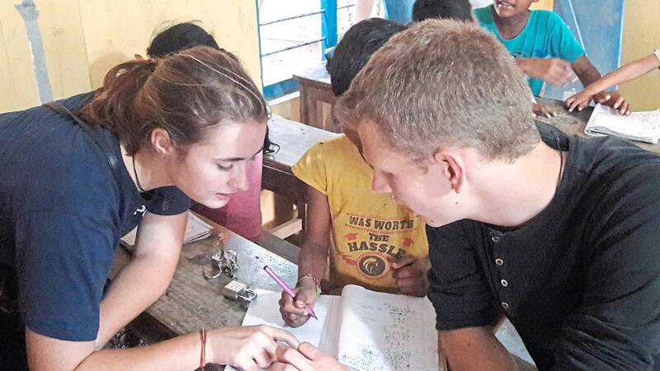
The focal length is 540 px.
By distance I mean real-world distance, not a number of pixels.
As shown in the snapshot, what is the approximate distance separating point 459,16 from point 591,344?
5.87ft

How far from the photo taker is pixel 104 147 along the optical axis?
100 centimetres

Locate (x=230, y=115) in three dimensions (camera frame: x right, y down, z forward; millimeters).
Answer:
(-187, -131, 1017)

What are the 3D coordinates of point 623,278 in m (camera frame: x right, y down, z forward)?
(0.42, 0.13, 0.77)

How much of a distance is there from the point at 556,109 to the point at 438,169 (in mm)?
1882

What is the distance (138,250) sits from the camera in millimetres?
1287

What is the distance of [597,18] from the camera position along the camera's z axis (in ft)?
11.7

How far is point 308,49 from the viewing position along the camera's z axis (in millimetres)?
3576

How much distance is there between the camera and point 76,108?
1.08 metres

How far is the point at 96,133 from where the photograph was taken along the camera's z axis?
102cm

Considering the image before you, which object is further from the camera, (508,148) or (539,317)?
(539,317)

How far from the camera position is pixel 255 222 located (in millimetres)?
1929

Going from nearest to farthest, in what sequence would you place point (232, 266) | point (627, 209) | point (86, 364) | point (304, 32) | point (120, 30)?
point (627, 209), point (86, 364), point (232, 266), point (120, 30), point (304, 32)

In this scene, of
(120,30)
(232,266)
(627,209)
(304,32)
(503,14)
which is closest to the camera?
(627,209)

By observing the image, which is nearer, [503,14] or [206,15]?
[206,15]

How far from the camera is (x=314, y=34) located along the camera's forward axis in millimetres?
3502

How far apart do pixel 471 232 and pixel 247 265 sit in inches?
22.3

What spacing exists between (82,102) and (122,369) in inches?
21.2

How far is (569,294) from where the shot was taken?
943 millimetres

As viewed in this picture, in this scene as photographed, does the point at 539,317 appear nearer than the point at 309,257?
Yes

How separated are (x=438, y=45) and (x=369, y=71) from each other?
12 centimetres

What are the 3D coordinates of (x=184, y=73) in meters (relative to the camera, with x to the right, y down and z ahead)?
(-0.27, -0.21, 1.02)

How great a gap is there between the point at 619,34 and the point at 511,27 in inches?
46.8
